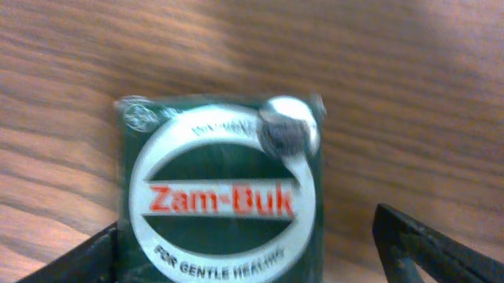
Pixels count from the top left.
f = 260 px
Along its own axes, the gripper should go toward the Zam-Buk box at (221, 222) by 8 mm to the left and 16 mm up.
